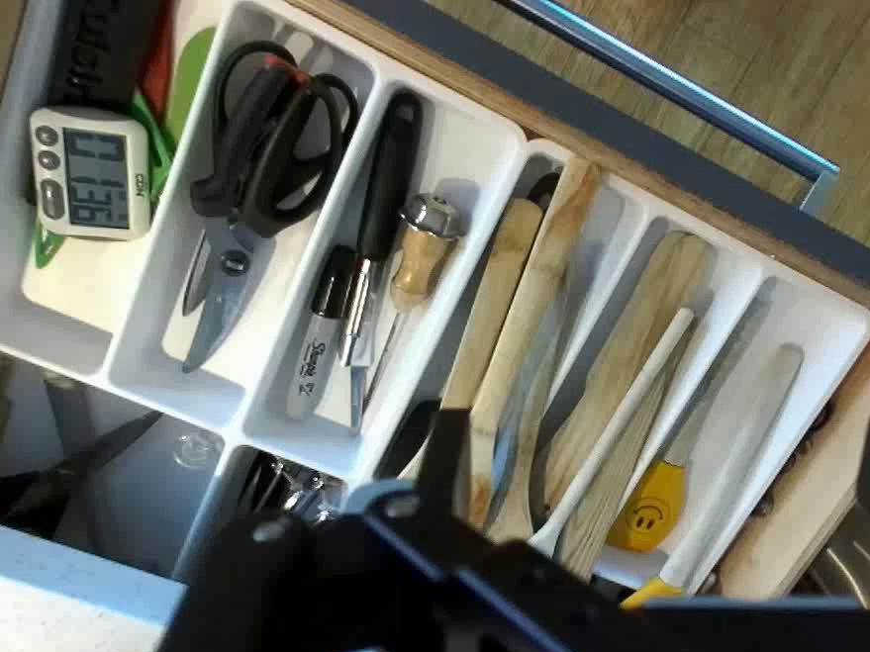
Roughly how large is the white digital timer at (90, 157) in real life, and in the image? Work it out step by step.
True size ≈ 8.2 cm
Opposite edges: (90, 108), (90, 237)
Size in the image = 237 - 108 = 129 px
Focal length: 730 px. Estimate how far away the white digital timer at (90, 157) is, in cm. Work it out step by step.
Distance from the camera = focal length × true size / size in the image = 730 × 8.2 / 129 = 46.4 cm
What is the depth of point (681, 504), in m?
0.606
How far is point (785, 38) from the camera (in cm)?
132.7
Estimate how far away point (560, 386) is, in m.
0.544
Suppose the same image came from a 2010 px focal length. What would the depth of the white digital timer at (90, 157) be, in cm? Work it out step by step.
Distance from the camera = focal length × true size / size in the image = 2010 × 8.2 / 129 = 127.8 cm
